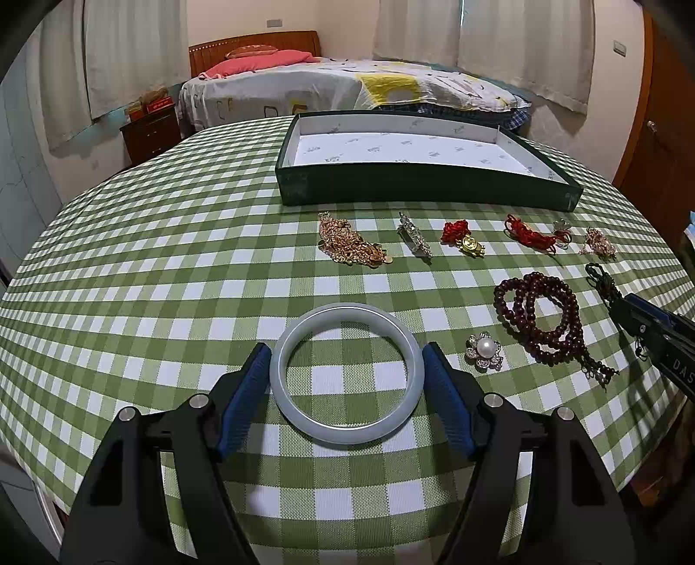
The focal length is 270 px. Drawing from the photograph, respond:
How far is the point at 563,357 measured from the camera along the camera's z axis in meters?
0.117

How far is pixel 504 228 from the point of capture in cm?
20.0

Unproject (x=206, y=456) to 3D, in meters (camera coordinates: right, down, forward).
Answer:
(-0.036, 0.045, 0.051)

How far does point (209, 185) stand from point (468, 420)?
0.302 metres

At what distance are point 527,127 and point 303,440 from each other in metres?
1.994

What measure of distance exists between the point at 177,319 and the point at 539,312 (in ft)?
0.747

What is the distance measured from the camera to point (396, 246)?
0.181 meters

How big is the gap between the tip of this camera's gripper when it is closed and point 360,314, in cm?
2.0

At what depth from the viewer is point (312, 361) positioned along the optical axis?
0.124m

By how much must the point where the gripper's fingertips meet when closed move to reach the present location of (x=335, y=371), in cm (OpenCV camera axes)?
(-0.6, 0.8, -1.0)

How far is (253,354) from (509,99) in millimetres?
1667

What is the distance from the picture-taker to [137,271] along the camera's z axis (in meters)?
0.166

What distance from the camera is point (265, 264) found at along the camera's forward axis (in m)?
0.169

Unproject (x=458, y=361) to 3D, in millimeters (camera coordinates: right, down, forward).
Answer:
(56, 41, 123)

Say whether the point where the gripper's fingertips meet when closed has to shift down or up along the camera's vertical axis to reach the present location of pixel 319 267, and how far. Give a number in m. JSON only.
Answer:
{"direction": "up", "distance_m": 0.043}

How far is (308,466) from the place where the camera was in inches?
3.55

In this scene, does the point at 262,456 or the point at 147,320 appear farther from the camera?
the point at 147,320

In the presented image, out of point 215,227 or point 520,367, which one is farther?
point 215,227

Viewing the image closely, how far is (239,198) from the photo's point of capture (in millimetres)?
229

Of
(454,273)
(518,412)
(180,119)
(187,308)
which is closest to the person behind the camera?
(518,412)

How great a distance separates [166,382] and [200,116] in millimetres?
1884

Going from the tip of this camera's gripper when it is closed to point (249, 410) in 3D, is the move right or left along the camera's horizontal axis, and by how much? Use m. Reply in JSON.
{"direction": "left", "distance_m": 0.036}

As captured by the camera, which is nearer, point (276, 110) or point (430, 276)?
point (430, 276)

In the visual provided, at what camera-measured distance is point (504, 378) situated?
11.4cm

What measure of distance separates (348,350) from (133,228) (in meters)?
0.250

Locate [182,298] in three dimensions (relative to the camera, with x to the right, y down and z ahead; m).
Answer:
(-0.106, 0.011, 0.149)

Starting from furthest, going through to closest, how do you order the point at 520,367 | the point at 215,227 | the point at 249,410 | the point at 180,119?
the point at 180,119 → the point at 215,227 → the point at 520,367 → the point at 249,410
